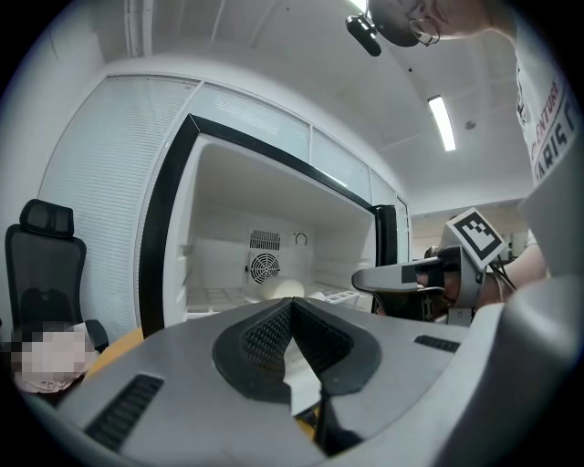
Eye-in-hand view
(1) What's the range from the camera to point (401, 222)?
Solution: around 234.4 centimeters
(2) farther from camera: point (317, 237) or point (189, 298)?
Solution: point (317, 237)
(3) the camera and point (383, 165) less than 310 centimeters apart? (yes/no)
Solution: yes
(4) Can you tell if point (181, 214) is closer to the camera than point (244, 244)? (yes/no)
Solution: yes
(5) distance from camera to point (368, 228)?
Solution: around 30.7 centimeters
(6) What distance is there between point (368, 228) and point (317, 237)?
Solution: around 16.9 centimeters
